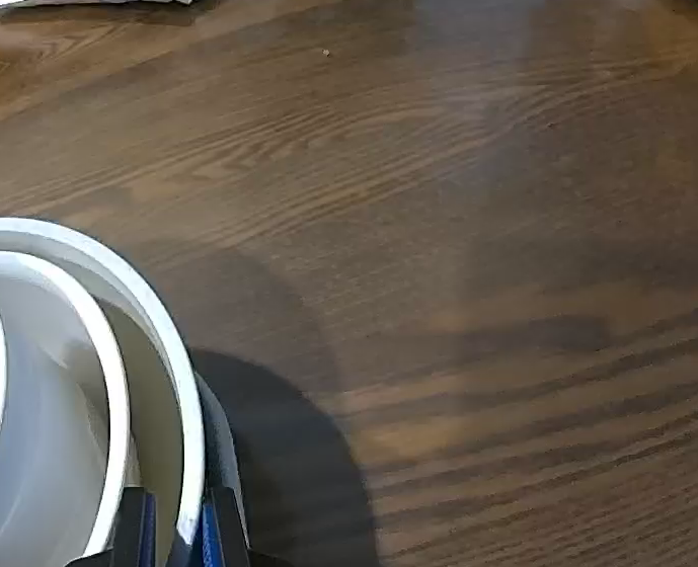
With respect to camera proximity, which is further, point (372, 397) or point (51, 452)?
point (372, 397)

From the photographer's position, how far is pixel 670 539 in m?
0.16

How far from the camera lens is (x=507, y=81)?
264 millimetres

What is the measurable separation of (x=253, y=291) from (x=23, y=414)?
118 millimetres

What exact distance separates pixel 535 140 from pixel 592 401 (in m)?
0.11

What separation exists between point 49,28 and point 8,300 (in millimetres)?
290

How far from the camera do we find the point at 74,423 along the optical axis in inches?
4.56

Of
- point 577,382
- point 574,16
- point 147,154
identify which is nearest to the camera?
point 577,382

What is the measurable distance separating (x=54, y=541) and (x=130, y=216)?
158 millimetres

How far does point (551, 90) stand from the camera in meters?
0.26

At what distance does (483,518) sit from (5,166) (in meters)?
0.26

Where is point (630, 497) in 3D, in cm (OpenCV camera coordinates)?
(8.8, 5.9, 16.6)

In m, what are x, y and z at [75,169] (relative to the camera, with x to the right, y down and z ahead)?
(-0.121, -0.054, 0.262)

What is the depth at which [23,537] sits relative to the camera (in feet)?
0.33

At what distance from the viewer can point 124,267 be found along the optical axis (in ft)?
0.42

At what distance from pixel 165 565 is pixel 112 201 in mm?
183

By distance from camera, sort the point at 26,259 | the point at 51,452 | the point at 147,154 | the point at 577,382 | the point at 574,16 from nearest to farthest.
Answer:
the point at 51,452 → the point at 26,259 → the point at 577,382 → the point at 147,154 → the point at 574,16

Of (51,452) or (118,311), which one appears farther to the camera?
(118,311)

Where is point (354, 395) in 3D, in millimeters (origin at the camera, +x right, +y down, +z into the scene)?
(2, 34, 191)

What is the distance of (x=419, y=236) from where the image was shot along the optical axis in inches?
8.74

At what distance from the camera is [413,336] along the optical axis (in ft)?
0.66

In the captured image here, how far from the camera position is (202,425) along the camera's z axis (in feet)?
0.36

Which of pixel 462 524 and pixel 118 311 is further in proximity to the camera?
pixel 462 524
